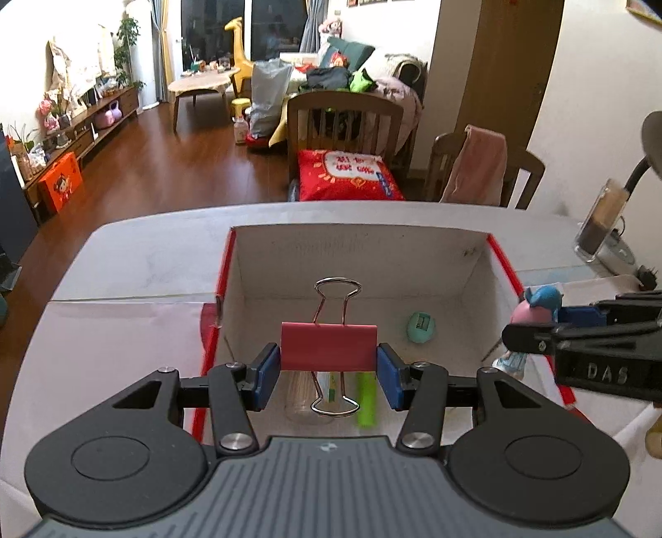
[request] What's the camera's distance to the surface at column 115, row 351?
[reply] Looks like 29.0 cm.
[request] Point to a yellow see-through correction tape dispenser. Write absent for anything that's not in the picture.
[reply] absent
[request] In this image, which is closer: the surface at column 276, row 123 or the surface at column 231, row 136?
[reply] The surface at column 276, row 123, it seems.
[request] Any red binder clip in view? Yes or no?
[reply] Yes.
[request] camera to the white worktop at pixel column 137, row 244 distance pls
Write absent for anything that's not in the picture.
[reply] I'd estimate 41.4 cm.
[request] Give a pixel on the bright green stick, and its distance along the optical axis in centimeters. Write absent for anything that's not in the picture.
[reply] column 367, row 399, 27.2 cm
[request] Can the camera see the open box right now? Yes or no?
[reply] Yes.
